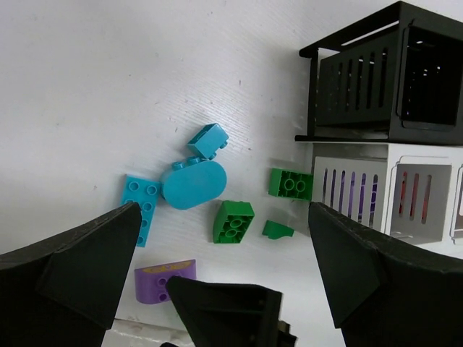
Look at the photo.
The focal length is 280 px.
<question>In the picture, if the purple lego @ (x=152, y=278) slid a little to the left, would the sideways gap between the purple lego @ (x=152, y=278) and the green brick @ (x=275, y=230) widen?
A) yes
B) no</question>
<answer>A</answer>
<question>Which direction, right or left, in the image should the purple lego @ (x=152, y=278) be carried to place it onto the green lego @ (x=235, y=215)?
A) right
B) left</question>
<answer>A</answer>
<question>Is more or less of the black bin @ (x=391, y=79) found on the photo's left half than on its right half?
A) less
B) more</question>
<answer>A</answer>
